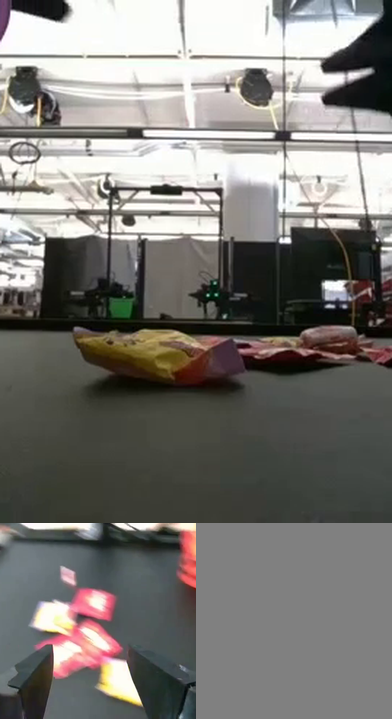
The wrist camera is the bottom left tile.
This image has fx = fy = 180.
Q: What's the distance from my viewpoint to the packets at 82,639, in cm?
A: That's 35.7 cm.
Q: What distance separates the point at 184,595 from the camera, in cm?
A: 43.8 cm.
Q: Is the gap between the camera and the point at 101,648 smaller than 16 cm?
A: no
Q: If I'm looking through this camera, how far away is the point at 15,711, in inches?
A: Somewhere near 2.0 in.
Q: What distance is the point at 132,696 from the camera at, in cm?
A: Close to 28.4 cm.
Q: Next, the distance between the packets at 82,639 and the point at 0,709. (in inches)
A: approx 12.4 in
